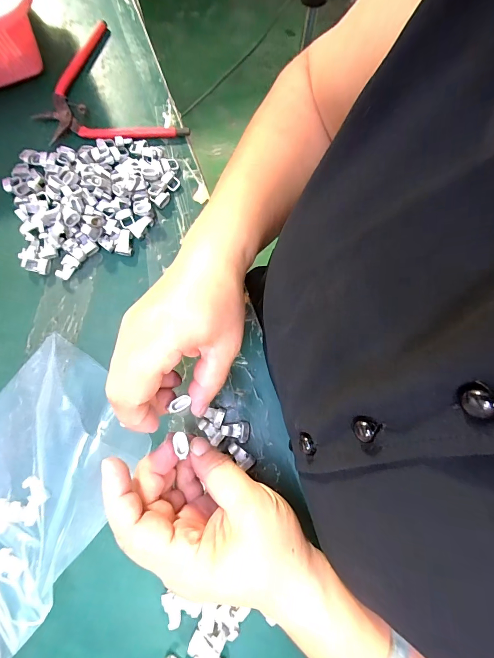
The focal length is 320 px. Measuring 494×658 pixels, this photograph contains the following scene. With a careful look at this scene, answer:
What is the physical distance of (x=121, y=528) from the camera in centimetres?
16.4

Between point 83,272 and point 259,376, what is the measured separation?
0.608ft

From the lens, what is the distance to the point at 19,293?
29.3 centimetres

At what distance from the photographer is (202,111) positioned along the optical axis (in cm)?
120.2

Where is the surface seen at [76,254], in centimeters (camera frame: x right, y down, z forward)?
(-15.3, -6.7, 29.1)

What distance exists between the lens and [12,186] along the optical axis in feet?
0.986

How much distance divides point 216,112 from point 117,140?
3.684 feet

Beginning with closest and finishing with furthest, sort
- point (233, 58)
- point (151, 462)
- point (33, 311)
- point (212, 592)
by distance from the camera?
point (212, 592), point (151, 462), point (33, 311), point (233, 58)

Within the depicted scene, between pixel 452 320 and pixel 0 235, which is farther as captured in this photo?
pixel 0 235

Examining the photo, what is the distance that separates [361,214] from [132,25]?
1.232 ft

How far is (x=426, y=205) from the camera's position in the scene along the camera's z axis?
0.125m

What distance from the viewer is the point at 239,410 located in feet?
0.892

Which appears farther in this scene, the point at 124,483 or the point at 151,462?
the point at 151,462

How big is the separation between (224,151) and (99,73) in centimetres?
89.2

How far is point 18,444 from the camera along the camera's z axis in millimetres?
268

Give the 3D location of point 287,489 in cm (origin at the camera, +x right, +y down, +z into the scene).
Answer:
(3.2, 12.9, 26.1)

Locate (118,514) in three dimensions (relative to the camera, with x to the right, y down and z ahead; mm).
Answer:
(-66, 95, 166)

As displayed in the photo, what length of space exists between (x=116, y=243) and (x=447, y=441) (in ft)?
0.943

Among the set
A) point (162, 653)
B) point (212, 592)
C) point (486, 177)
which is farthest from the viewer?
point (162, 653)

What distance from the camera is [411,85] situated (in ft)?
0.435

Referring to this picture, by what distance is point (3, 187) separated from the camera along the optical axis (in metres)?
0.300

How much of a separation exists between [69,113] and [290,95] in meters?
0.217

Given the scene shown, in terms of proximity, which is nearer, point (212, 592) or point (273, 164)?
point (212, 592)
